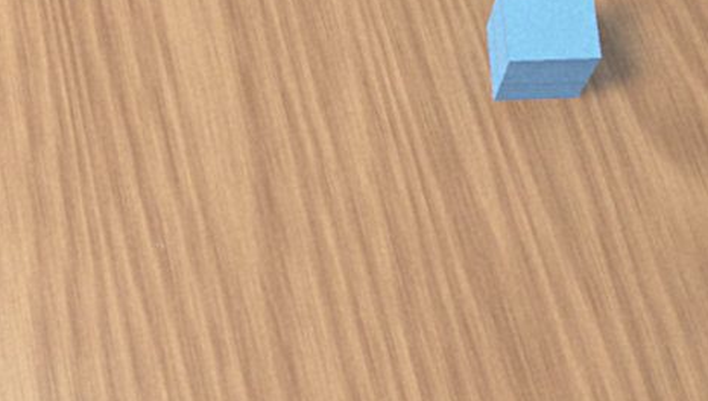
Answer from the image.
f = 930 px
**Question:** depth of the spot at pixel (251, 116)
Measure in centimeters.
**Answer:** 38.7 centimetres

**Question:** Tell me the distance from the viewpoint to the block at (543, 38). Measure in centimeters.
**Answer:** 36.3 centimetres

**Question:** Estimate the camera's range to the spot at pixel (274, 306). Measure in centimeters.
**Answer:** 36.0 centimetres

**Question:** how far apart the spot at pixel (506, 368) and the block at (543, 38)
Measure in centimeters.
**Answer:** 12.7 centimetres

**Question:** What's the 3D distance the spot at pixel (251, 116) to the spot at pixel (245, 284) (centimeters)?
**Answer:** 7.3 centimetres

